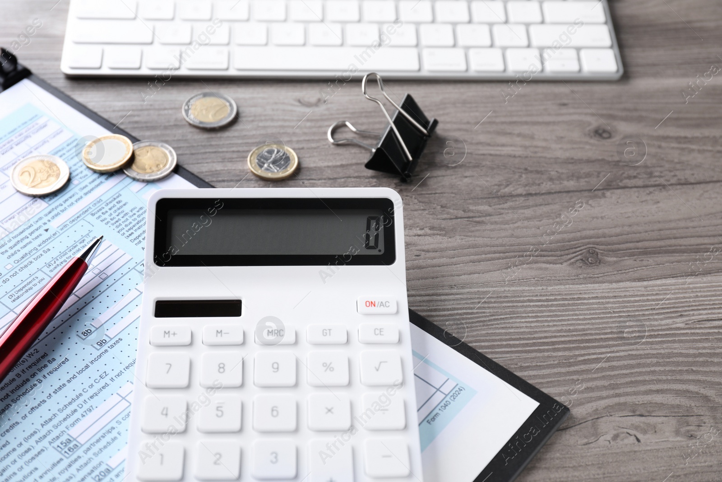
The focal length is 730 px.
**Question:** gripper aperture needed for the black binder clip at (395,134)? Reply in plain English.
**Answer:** The estimated width of the black binder clip at (395,134) is 3.9 centimeters.

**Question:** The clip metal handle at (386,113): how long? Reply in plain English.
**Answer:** Measured end to end, the clip metal handle at (386,113) is approximately 4.4 centimeters.

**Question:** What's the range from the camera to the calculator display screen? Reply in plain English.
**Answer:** Relative to the camera, the calculator display screen sits at a depth of 28.8 centimeters.

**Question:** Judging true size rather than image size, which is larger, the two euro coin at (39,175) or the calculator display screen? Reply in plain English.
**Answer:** Setting the two euro coin at (39,175) against the calculator display screen, the bigger one is the calculator display screen.

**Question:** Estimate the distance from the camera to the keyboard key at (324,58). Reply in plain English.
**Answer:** Relative to the camera, the keyboard key at (324,58) sits at a depth of 35.5 centimeters.

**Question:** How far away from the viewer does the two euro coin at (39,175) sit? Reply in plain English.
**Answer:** The two euro coin at (39,175) sits 32.2 centimeters from the camera.

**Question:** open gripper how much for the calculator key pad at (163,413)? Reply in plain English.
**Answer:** To fit around the calculator key pad at (163,413), the fingers should spread 1.7 centimeters.

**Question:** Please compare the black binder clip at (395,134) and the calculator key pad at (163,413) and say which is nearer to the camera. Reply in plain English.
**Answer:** For the black binder clip at (395,134) versus the calculator key pad at (163,413), closer to the camera is the calculator key pad.

